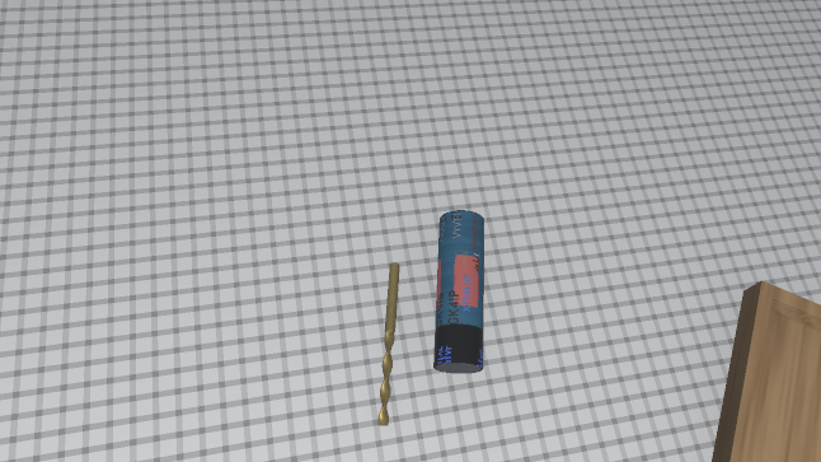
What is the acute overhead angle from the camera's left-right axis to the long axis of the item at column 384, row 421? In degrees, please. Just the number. 87
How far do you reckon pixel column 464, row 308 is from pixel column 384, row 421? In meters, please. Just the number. 0.057
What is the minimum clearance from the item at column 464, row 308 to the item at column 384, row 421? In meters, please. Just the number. 0.018
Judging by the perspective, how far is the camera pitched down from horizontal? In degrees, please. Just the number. 64
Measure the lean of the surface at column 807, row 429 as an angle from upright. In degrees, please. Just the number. 90
